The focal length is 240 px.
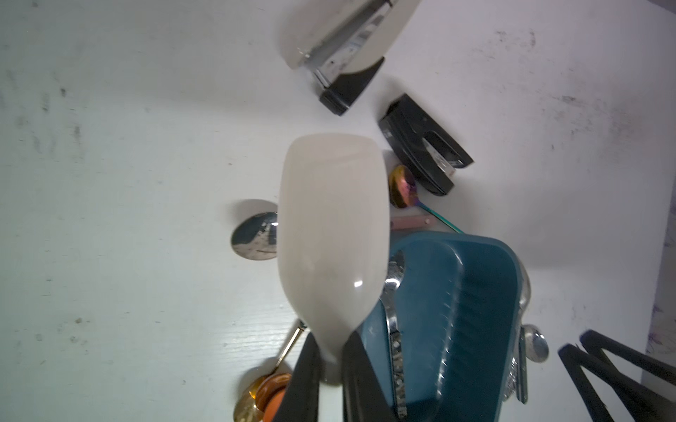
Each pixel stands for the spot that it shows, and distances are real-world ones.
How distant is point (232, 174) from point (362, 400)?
195 millimetres

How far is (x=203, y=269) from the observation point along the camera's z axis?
8.40 inches

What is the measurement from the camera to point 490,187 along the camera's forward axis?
0.291m

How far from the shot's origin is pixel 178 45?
0.634ft

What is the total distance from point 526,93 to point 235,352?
431 mm

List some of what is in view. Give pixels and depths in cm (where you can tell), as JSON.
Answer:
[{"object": "white spoon", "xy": [331, 234]}, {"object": "steel spoon", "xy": [256, 236], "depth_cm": 19.7}]

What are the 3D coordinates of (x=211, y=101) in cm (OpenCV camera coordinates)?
(-10.6, -8.6, 20.3)

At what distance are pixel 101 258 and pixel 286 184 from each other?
0.680 ft

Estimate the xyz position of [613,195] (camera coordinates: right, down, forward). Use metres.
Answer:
(0.417, -0.018, 0.353)

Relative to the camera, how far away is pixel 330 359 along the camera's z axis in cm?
8.9

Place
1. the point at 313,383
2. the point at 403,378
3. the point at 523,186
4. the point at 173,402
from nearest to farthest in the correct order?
the point at 313,383 < the point at 173,402 < the point at 403,378 < the point at 523,186

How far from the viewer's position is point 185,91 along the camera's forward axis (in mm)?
197

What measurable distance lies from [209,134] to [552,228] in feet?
1.421

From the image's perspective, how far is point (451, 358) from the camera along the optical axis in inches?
11.41

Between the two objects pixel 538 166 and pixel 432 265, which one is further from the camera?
pixel 538 166

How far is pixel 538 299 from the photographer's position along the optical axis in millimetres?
331

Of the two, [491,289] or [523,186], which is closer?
[491,289]

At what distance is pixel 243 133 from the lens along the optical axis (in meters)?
0.212
